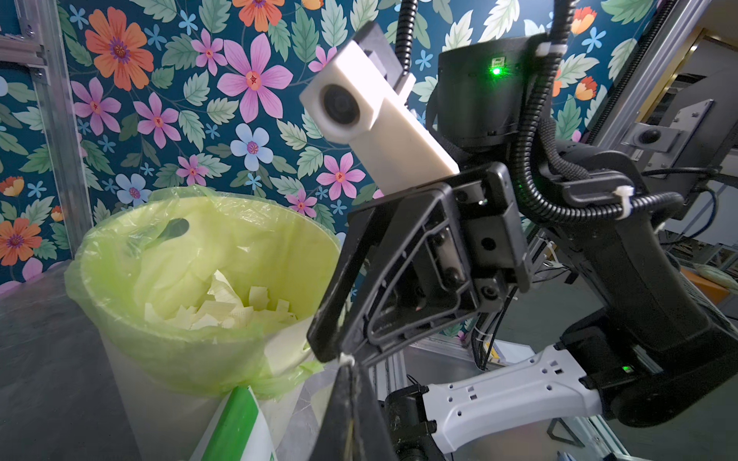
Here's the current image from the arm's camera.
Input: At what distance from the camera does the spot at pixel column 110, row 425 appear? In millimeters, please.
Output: 369 mm
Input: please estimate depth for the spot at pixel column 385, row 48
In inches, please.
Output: 5 in
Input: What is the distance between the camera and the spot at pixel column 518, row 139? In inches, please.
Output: 7 in
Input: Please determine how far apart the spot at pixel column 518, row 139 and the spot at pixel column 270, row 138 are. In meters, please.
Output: 0.46 m
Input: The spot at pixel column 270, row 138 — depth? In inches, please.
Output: 20 in
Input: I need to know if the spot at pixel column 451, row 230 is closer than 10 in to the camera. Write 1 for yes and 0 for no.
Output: 1
